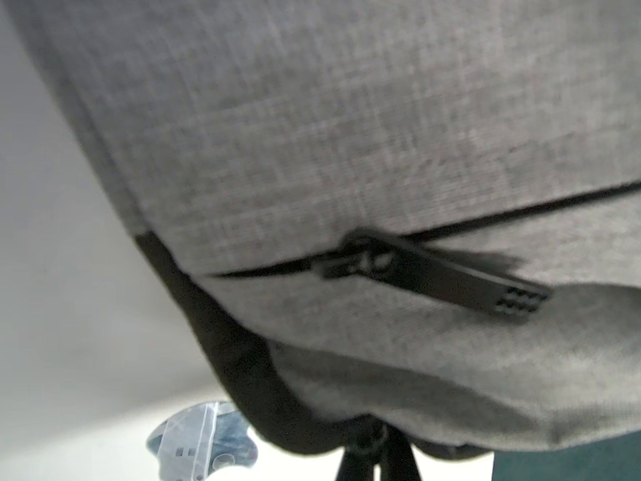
Depth check: is point x=432, y=468 in front of point x=85, y=310 from the camera's point of view? Yes or no? No
Compute the norm of the vector from point x=432, y=468 to point x=107, y=351. About 126 millimeters
depth of point x=144, y=454 About 113 millimeters
Where along the depth axis is point x=475, y=0, counting from the camera? About 48 millimeters
Along the viewing direction, how far away is point x=58, y=156? About 81 millimeters
Please tell me the depth of point x=107, y=351 as seen from the camera. About 99 millimeters
what is distance of point x=170, y=300 to the camera About 96 millimeters
